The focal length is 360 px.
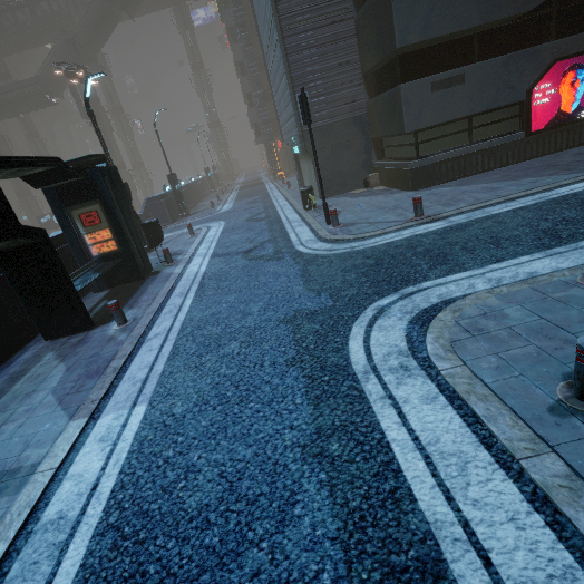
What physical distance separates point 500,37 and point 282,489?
653 inches

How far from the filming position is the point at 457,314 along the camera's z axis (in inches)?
195

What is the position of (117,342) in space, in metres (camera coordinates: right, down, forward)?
(-3.50, 1.03, 6.96)

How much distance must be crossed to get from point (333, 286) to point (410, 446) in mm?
4091

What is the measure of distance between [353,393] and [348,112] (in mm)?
15114

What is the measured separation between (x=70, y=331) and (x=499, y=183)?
41.3ft

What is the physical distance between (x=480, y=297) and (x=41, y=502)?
596 cm

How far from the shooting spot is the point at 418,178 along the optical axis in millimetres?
13292

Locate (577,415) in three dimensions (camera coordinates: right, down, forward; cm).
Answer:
(236, 103, 302)

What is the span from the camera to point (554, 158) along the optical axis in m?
12.6

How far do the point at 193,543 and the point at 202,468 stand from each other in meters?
0.75

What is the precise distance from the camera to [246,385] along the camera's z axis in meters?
4.58

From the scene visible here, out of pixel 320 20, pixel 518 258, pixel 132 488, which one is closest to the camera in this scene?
pixel 132 488

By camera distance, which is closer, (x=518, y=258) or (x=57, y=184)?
(x=518, y=258)

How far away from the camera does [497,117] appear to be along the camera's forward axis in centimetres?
1327

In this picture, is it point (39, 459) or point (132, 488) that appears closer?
point (132, 488)

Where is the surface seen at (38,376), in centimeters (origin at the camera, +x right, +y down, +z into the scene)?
(-473, 158, 637)

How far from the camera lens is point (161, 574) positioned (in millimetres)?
2554

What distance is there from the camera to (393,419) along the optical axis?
137 inches

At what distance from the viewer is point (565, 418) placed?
119 inches

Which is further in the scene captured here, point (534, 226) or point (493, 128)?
point (493, 128)

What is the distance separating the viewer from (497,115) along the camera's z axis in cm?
1324

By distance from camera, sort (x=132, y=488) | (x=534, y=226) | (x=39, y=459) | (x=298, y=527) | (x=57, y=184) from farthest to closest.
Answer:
1. (x=57, y=184)
2. (x=534, y=226)
3. (x=39, y=459)
4. (x=132, y=488)
5. (x=298, y=527)
